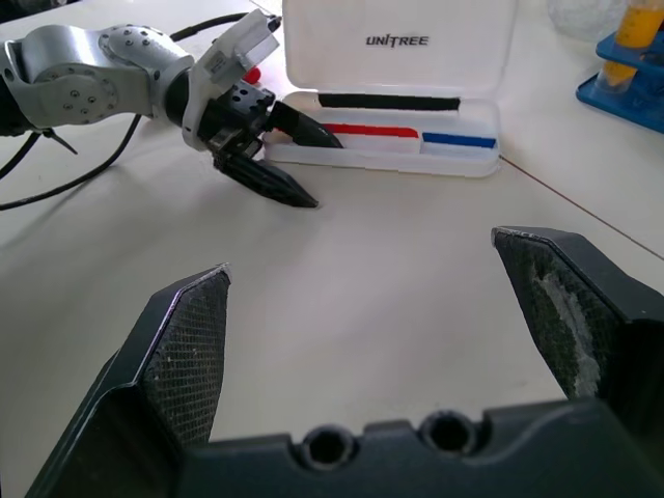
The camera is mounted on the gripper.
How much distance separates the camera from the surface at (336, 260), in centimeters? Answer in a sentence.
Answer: The surface at (336, 260) is at a depth of 27.4 cm.
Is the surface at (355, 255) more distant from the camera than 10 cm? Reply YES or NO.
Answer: YES.
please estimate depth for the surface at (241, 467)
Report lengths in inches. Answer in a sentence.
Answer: The z-distance from the camera to the surface at (241, 467) is 1.9 in.
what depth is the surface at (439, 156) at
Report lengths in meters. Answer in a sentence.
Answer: The surface at (439, 156) has a depth from the camera of 0.322 m.
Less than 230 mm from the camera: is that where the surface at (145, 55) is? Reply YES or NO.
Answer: NO.
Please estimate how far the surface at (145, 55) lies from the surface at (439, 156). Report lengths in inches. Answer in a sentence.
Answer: Going straight from the surface at (145, 55) to the surface at (439, 156) covers 9.1 in.
